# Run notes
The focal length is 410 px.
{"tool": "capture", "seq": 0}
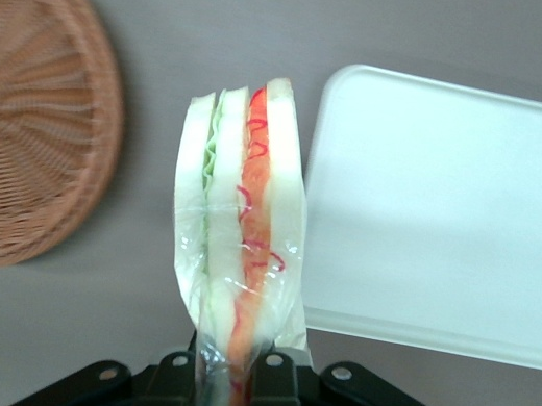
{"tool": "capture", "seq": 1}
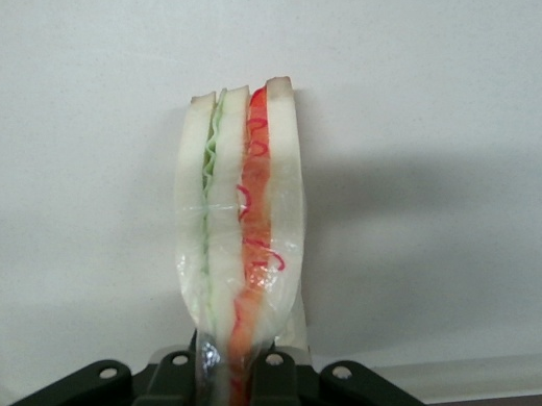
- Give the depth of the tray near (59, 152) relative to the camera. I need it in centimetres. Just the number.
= 21.0
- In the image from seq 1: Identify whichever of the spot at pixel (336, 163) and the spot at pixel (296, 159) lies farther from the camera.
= spot at pixel (336, 163)
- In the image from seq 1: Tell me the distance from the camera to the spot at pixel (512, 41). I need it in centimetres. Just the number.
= 19.7
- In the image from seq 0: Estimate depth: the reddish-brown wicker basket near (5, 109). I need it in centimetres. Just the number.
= 37.0
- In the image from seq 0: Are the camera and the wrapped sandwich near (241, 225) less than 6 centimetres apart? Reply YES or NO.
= NO
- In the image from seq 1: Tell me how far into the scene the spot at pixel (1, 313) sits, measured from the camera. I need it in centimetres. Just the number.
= 23.0
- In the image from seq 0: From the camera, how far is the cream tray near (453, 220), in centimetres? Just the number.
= 40.3
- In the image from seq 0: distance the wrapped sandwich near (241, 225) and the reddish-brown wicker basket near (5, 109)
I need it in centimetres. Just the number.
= 34.8
